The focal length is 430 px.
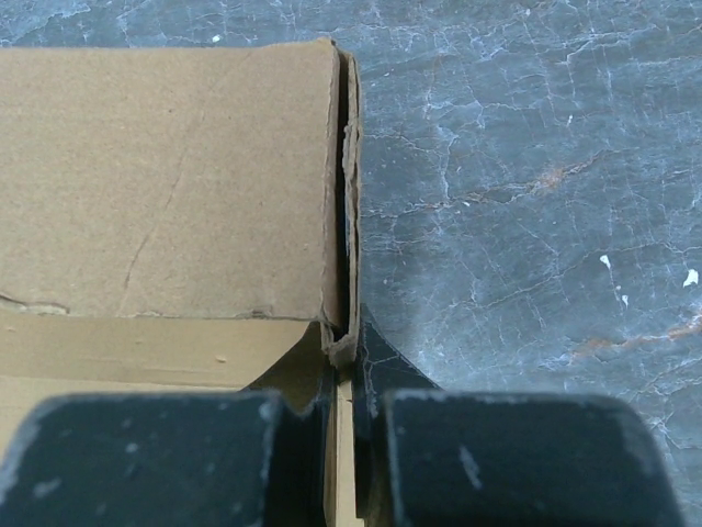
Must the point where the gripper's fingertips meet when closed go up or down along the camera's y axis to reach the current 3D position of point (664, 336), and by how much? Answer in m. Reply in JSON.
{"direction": "down", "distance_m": 0.024}

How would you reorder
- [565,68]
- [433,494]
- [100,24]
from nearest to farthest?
1. [433,494]
2. [565,68]
3. [100,24]

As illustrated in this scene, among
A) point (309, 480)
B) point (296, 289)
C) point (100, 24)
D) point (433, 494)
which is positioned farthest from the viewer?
point (100, 24)

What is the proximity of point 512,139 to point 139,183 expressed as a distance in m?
0.222

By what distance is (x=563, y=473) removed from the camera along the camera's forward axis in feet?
0.100

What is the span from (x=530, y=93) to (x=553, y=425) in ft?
0.876

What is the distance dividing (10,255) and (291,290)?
0.063m

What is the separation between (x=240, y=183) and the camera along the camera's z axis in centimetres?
9.4

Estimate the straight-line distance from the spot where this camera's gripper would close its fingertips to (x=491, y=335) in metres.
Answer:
0.132

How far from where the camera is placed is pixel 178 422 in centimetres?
3.3

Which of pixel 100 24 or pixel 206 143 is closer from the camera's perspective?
pixel 206 143

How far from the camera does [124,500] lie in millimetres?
30

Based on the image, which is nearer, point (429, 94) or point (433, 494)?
point (433, 494)

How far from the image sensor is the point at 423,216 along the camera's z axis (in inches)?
10.09

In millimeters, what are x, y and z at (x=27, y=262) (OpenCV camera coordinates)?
(-70, 0, 92)

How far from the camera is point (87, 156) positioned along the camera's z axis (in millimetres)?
98

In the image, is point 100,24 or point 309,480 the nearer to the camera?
point 309,480

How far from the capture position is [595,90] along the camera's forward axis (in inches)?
9.93

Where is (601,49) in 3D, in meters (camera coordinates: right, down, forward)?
(0.150, -0.128, 0.253)

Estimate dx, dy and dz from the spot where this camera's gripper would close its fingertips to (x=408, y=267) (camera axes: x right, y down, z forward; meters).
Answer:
(0.036, -0.015, 0.106)

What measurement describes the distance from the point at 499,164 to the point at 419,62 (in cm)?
8.0

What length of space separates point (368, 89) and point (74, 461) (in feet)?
0.870

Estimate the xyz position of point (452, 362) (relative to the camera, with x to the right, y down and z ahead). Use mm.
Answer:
(59, 57, 249)

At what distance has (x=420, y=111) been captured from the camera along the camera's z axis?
0.855 feet

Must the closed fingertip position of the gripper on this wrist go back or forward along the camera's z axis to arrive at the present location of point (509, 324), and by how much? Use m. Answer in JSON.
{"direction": "forward", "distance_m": 0.098}

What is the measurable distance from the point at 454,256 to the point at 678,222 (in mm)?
129

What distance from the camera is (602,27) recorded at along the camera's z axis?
254 mm
